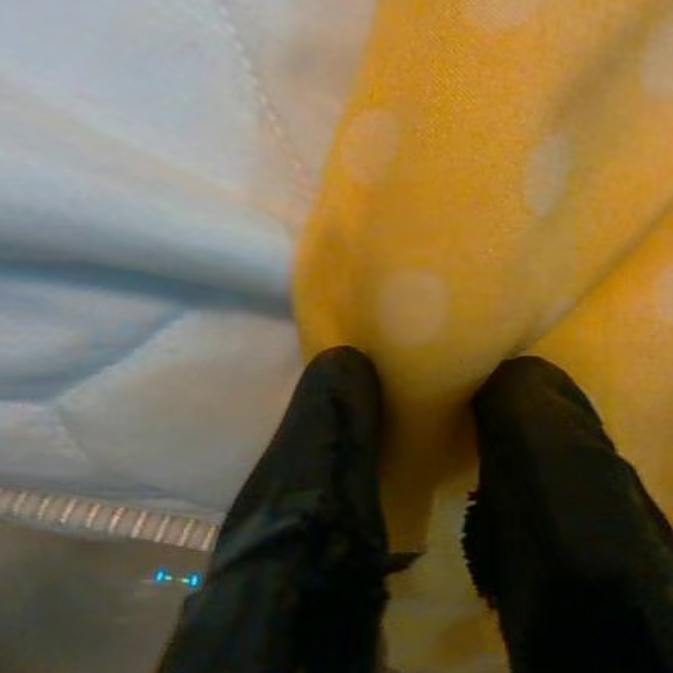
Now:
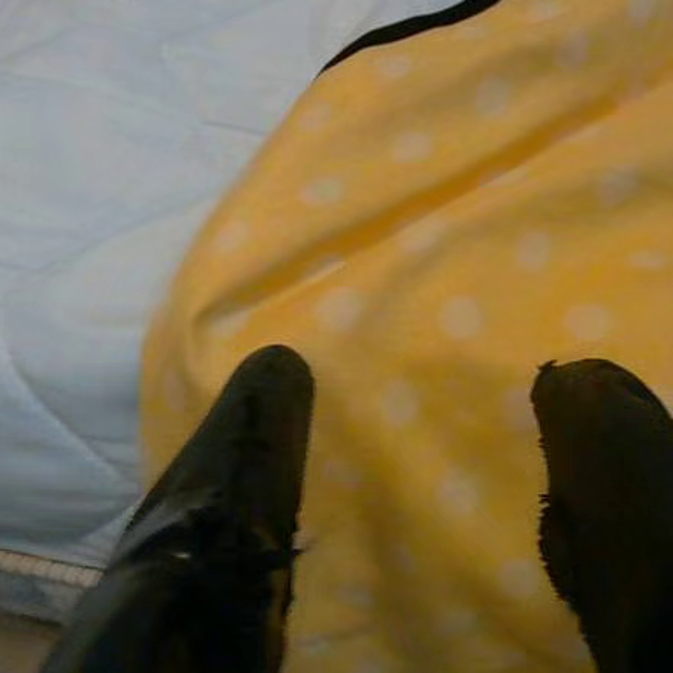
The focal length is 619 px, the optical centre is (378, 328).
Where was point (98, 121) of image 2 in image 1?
out of view
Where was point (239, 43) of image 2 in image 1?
out of view
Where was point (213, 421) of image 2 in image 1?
on the gripper
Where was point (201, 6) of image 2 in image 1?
out of view
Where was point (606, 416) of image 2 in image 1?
on the gripper
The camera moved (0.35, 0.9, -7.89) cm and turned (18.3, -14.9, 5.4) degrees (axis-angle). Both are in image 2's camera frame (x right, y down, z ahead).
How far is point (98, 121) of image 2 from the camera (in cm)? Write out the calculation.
In image 1: out of view, so can't triangulate
Depth ≈ 22.9 cm
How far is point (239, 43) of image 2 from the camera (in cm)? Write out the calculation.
In image 1: out of view, so can't triangulate
Depth ≈ 24.5 cm
